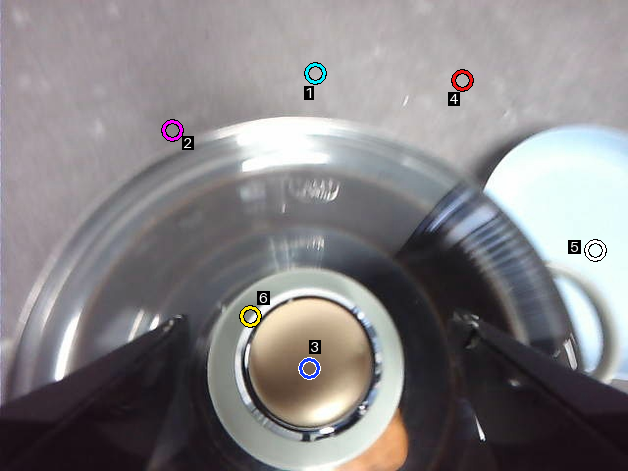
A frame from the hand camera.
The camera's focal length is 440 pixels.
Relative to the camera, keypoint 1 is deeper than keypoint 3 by 26 centimetres.
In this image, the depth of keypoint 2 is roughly 37 centimetres.
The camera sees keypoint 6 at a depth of 15 centimetres.
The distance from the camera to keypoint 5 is 36 centimetres.
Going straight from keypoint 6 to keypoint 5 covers 33 centimetres.
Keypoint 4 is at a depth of 41 centimetres.
